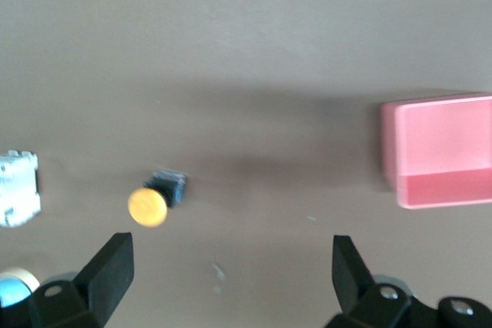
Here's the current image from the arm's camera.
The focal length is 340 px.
### How far ahead of the fingertips is the yellow cap, measured along the gripper's pointing direction?
Around 177mm to go.

### How far ahead of the fingertips is the pink bin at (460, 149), measured along the gripper's pointing direction?
Around 241mm to go.

### Lateral offset direction of the pink bin relative to the TCP: left or right?
That's right.

